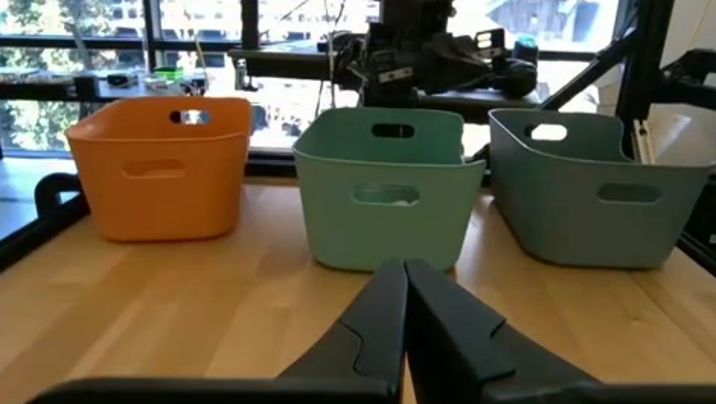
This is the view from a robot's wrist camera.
Check: point x=131, y=16 nearer than 8 meters to camera? Yes or no?
Yes
Guess how far point x=639, y=337 is from the lens.
0.41 meters
I'd like to know which is nearer the camera: point x=690, y=8 or point x=515, y=246.
Point x=515, y=246
From this vantage point, how far off is point x=316, y=80?
1.25 meters
